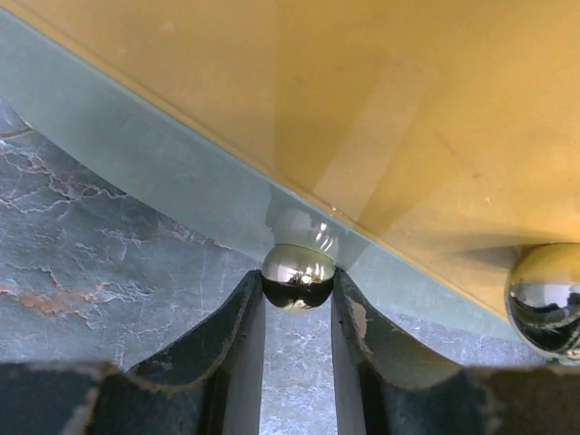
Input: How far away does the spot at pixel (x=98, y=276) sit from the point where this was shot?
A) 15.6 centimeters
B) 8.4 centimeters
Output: A)
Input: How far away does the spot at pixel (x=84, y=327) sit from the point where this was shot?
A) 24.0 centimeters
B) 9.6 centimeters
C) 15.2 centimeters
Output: C)
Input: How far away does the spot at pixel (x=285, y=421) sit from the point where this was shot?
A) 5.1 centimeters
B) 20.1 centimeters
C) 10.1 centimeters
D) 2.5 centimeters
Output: B)
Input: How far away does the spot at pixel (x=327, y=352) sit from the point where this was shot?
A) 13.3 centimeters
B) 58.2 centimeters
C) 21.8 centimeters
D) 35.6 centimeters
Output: C)
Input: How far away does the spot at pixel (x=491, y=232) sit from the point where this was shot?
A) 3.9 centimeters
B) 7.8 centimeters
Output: B)
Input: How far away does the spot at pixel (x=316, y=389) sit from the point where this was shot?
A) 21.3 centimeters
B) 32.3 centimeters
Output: A)
